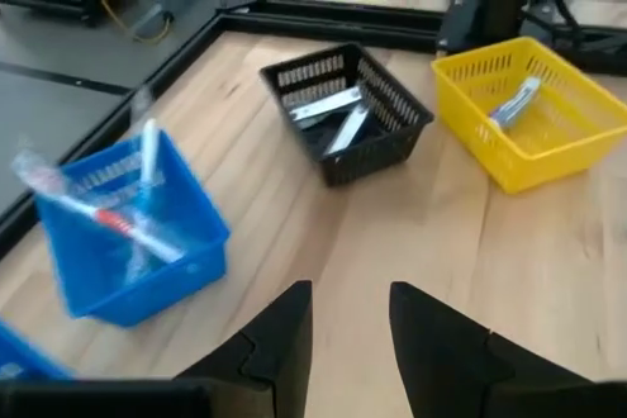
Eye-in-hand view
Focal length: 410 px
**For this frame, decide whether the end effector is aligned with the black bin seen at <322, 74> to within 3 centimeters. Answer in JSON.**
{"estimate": false}

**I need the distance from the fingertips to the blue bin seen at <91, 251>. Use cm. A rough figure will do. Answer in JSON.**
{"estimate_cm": 30}

